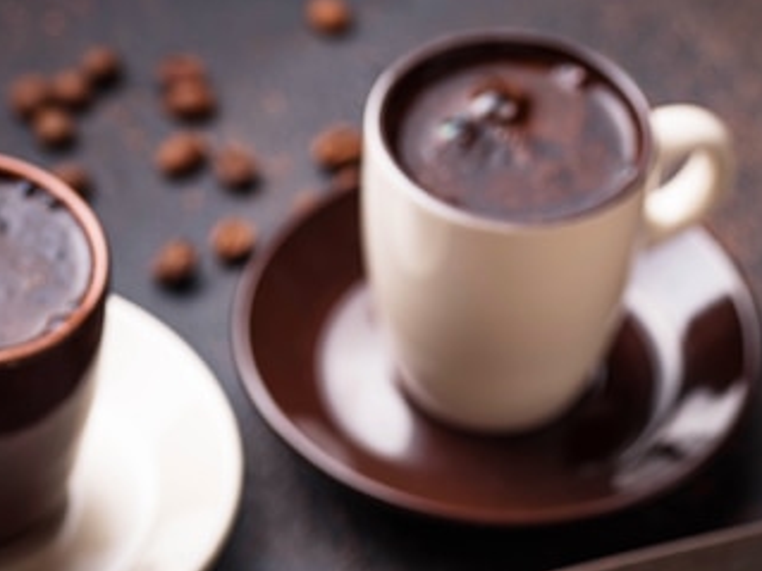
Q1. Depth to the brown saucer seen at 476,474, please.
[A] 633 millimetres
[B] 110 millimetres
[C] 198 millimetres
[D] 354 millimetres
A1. [A] 633 millimetres

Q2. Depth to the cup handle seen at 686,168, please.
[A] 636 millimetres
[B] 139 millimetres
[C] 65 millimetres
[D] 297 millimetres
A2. [A] 636 millimetres

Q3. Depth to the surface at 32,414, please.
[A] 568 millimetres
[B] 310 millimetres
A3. [A] 568 millimetres

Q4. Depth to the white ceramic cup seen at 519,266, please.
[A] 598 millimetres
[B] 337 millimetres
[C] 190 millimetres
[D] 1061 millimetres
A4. [A] 598 millimetres

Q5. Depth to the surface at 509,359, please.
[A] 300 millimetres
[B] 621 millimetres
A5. [B] 621 millimetres

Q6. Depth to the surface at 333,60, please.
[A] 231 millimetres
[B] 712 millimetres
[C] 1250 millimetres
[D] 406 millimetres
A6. [B] 712 millimetres

